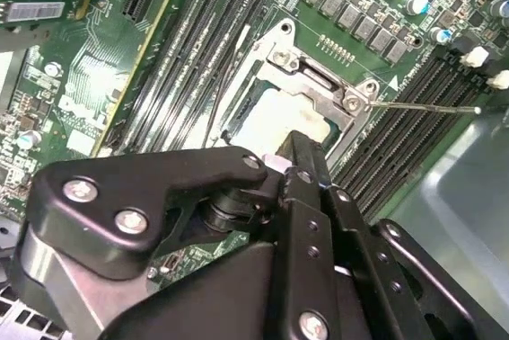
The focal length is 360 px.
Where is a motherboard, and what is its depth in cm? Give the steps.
Position in the image: (166, 53)
Edge pixels: (10, 89), (504, 89)
Span in the image = 504 - 10 = 494 px
Real span ~ 27.5 cm
Distance = focal length * real span / span in the image = 360 * 27.5 / 494 = 20.0 cm
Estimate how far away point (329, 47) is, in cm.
18.8
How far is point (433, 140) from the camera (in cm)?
21.1
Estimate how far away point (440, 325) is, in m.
0.10
